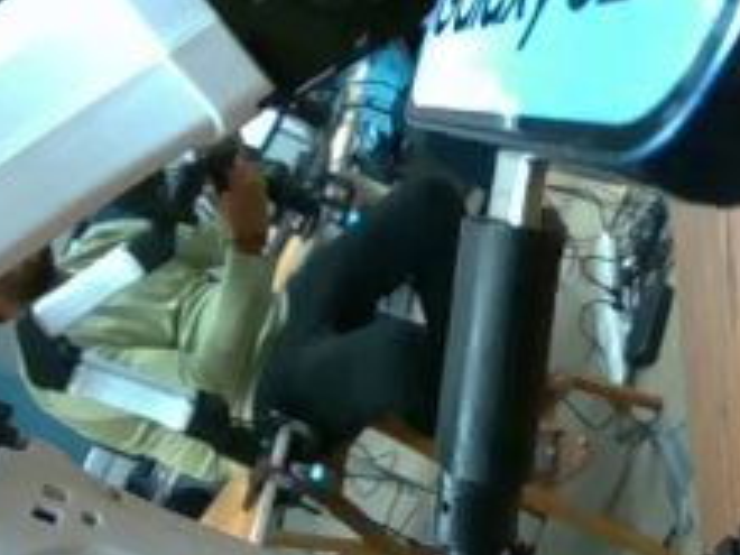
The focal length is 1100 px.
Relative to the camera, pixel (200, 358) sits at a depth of 2.00 m.
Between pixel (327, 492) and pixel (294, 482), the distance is 0.06 m.
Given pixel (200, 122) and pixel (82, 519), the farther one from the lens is pixel (82, 519).
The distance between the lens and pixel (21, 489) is 0.37 m.
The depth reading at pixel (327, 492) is 1.87 m.
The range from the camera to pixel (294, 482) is 1.86 m.
